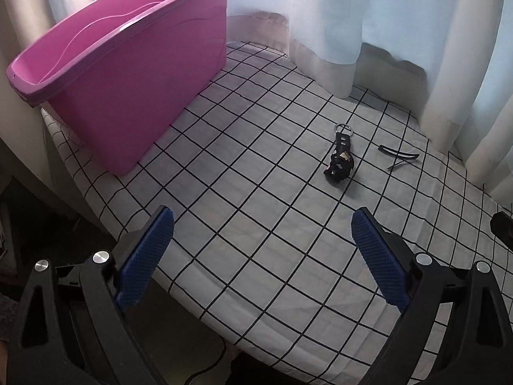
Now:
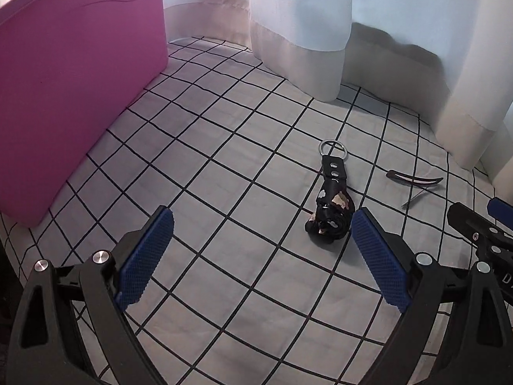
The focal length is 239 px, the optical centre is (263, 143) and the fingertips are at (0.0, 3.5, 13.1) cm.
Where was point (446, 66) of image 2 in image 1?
[428, 77]
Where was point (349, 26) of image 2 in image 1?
[360, 45]
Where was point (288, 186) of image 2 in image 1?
[314, 149]
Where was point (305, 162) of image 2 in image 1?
[324, 136]
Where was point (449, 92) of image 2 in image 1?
[429, 96]
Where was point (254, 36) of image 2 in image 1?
[292, 48]
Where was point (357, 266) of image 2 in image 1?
[355, 199]
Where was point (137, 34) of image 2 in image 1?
[210, 43]
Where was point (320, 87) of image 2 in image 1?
[337, 88]
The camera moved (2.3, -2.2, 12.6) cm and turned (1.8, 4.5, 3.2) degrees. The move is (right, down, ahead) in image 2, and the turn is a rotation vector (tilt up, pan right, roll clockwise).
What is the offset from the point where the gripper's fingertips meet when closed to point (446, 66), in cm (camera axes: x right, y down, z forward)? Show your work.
In image 1: (428, 77)
Lens distortion: too large to triangulate
Depth ~ 21.2 cm
Right of the camera ~ 21.8 cm
Down from the camera ~ -9.1 cm
Offset = (right, down, depth) - fingertips = (21.8, -9.1, 21.2) - (0.0, 3.5, 13.1) = (21.8, -12.6, 8.1) cm
Would closing now pinch that exact spot? no
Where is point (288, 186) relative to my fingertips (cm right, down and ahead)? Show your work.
In image 1: (314, 149)
Lens distortion: small
Without the rotation = (314, 149) rotated by (-1.8, -4.5, -3.2) degrees = (295, 154)
Shift in y = 154 - 186 = -32 px
Pixels from centre = 154 - 143 = 11 px
Depth = (focal length * move down - pixels from centre * move ahead) / shift = (239 * (-2.2) - 11 * 12.6) / (-32) = (-525.8 - 138.6) / (-32) = -664.4 / (-32) = 20.8 cm
Right of the camera = (x - centre x) * depth / focal length = (288 - 263) * 20.8 / 239 = 2.2 cm
Down from the camera = (y - centre y) * depth / focal length = (186 - 143) * 20.8 / 239 = 3.7 cm
Offset = (right, down, depth) - fingertips = (2.2, 3.7, 20.8) - (0.0, 3.5, 13.1) = (2.2, 0.2, 7.7) cm
Would closing now pinch that exact spot? no
